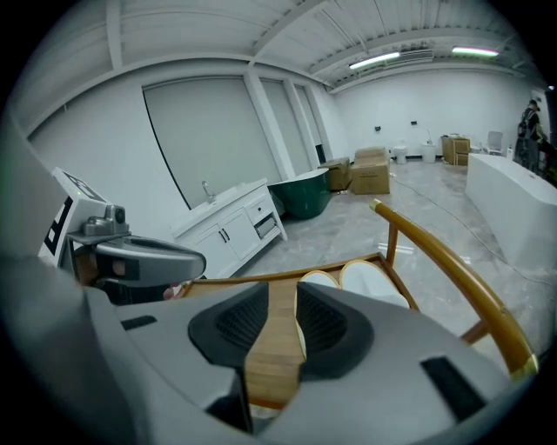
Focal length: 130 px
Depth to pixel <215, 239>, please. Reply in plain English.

Measured from the camera, pixel <215, 239> is 3.4 feet away.

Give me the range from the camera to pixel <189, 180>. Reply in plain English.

Measured from the camera, pixel <189, 180> is 4.3 feet away.

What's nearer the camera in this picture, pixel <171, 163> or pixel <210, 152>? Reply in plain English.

Of pixel <171, 163> and pixel <210, 152>, the shallower in depth is pixel <171, 163>.

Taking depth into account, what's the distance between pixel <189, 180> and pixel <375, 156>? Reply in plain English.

Pixel <189, 180> and pixel <375, 156> are 9.0 feet apart.

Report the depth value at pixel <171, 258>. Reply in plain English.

Looking through the camera, pixel <171, 258> is about 0.3 feet away.

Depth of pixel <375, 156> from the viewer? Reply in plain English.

The camera is separated from pixel <375, 156> by 5.9 feet.

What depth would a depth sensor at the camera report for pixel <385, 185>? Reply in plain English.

The distance between the lens and pixel <385, 185> is 5.5 feet.

